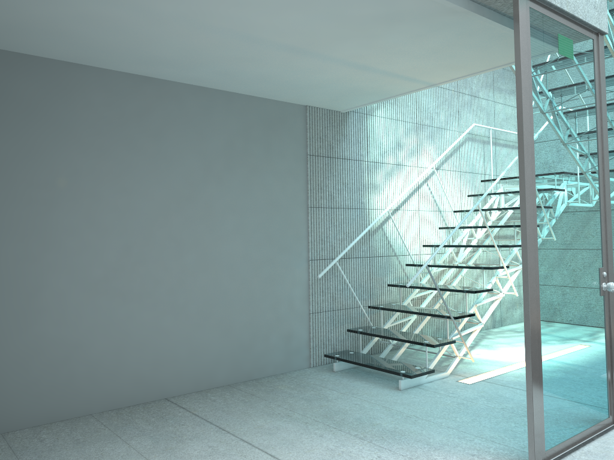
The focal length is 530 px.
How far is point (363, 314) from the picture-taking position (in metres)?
4.37

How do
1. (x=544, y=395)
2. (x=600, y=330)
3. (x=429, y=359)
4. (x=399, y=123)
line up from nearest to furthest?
(x=544, y=395), (x=600, y=330), (x=429, y=359), (x=399, y=123)

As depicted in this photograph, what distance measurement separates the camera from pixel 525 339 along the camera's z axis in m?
2.25

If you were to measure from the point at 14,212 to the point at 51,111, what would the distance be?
60 centimetres

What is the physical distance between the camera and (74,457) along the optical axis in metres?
2.41

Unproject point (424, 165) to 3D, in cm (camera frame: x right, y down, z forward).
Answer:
(109, -43, 496)

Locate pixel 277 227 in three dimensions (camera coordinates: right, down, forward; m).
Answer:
(-0.21, 0.12, 3.89)

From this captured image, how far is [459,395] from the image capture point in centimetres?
325

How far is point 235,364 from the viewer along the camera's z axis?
11.8 feet

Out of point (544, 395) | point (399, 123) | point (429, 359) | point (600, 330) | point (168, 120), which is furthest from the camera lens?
point (399, 123)

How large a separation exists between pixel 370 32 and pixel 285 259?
1.84 meters

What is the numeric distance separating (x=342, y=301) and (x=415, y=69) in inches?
75.1

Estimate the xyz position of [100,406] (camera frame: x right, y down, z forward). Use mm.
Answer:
(-1182, 1119, 3041)

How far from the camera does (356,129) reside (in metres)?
4.42

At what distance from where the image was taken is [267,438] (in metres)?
2.61

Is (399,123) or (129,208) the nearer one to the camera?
(129,208)

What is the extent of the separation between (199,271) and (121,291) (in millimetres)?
523

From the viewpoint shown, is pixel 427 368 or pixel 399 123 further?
pixel 399 123

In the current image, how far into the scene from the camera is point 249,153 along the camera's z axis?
376 centimetres

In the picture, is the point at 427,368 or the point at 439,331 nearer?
the point at 427,368

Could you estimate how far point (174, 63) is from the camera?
3074 millimetres

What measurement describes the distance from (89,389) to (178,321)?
0.63m

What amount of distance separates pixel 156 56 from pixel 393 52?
4.32ft
